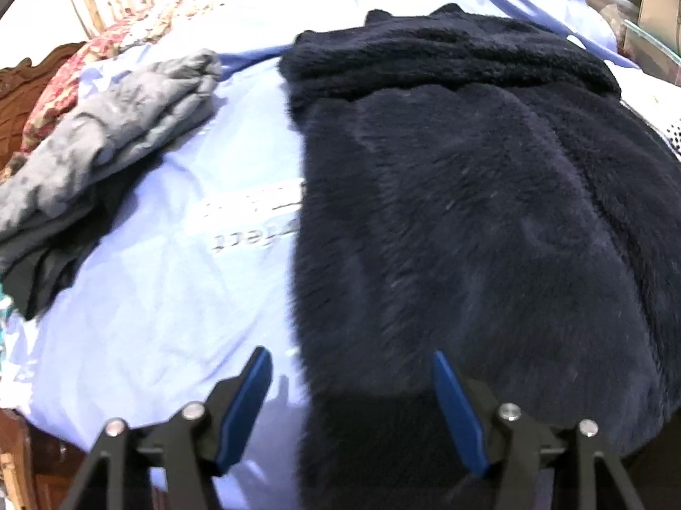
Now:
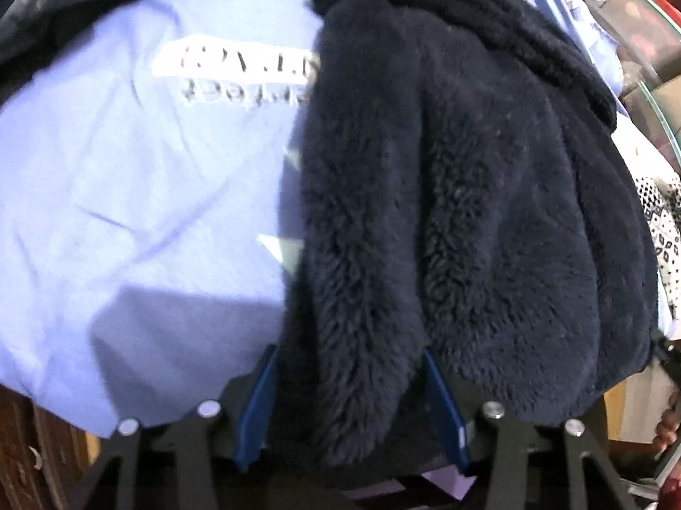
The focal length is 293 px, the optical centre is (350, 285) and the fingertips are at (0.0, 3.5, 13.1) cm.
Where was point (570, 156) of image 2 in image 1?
[572, 158]
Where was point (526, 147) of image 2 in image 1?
[495, 193]
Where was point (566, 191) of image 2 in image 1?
[569, 203]
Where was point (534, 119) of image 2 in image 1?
[514, 143]
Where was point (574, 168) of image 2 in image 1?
[580, 168]
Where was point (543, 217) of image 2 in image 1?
[543, 249]
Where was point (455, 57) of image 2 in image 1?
[413, 126]
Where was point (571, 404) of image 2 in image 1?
[630, 427]
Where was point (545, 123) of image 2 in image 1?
[528, 140]
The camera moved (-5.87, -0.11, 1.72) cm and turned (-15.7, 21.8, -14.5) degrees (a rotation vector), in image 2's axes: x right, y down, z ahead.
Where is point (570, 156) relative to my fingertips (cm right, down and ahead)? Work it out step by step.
In image 1: (572, 158)
Lens distortion: too large to triangulate
Estimated depth ~ 18.8 cm
Right of the camera ~ 19.8 cm
Down from the camera ~ -11.6 cm
From the fingertips = (right, down, depth) - fingertips = (19.8, -11.6, 18.8) - (0.0, 3.5, 13.1) = (19.8, -15.1, 5.7) cm
Between the fingers? no
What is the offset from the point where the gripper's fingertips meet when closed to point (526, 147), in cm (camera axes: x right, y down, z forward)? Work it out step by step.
In image 1: (495, 193)
Lens distortion: too large to triangulate
Estimated depth ~ 15.4 cm
Right of the camera ~ 11.8 cm
Down from the camera ~ -9.2 cm
From the fingertips = (right, down, depth) - fingertips = (11.8, -9.2, 15.4) - (0.0, 3.5, 13.1) = (11.8, -12.7, 2.3) cm
Between the fingers? no
